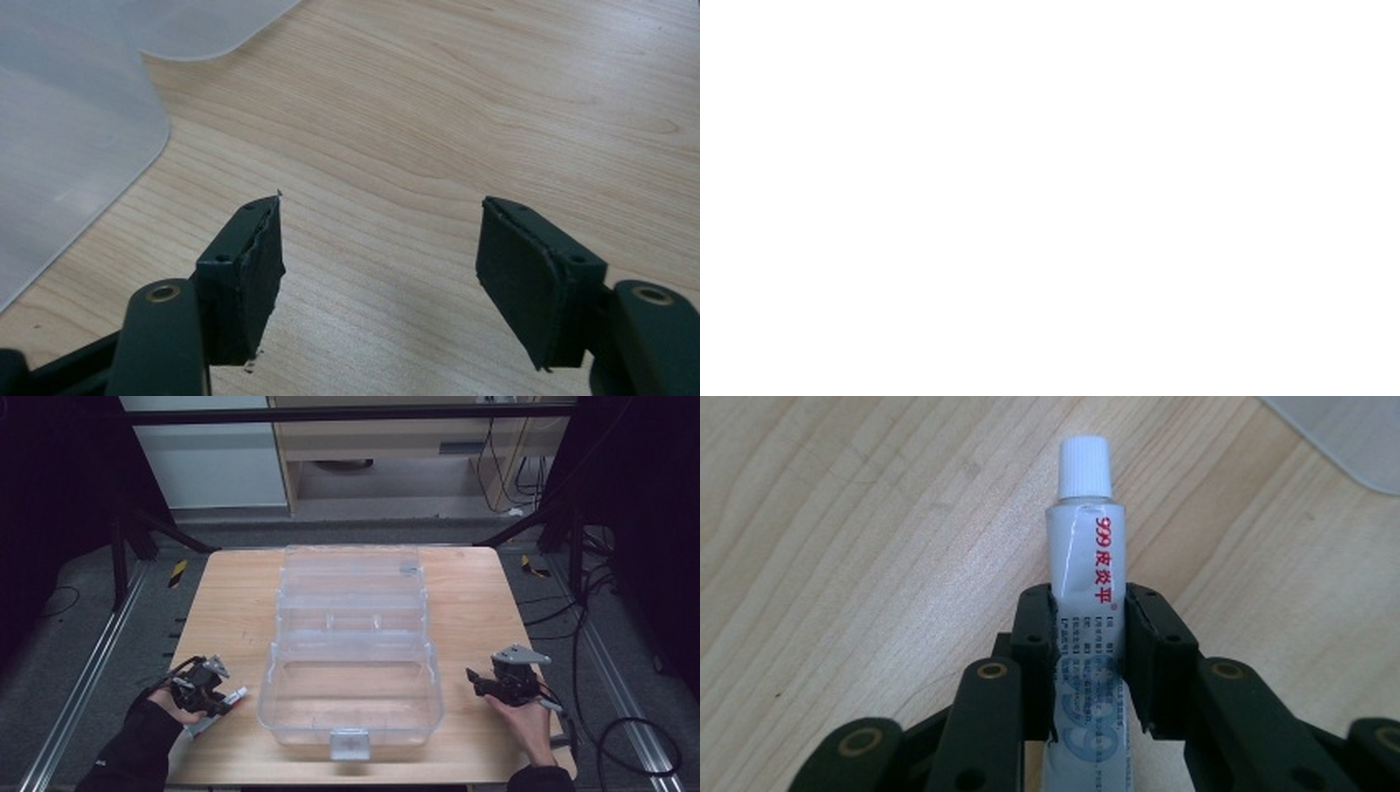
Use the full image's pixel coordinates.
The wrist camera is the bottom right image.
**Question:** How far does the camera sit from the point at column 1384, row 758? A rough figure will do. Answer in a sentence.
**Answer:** Seen from the camera, the point at column 1384, row 758 lies at a depth of 2 inches.

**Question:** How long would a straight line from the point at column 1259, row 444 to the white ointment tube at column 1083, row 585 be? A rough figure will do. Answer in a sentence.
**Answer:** Measured in 3D, the distance from the point at column 1259, row 444 to the white ointment tube at column 1083, row 585 is 3 inches.

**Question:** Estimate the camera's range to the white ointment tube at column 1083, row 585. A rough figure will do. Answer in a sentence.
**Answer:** The white ointment tube at column 1083, row 585 sits 3 inches from the camera.

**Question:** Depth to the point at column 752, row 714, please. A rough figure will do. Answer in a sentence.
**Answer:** Seen from the camera, the point at column 752, row 714 lies at a depth of 5 inches.

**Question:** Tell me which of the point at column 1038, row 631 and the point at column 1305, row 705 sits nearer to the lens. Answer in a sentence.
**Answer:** The nearer to the camera, of the point at column 1038, row 631 and the point at column 1305, row 705, is the point at column 1038, row 631.

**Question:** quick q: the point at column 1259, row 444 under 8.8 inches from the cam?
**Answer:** yes

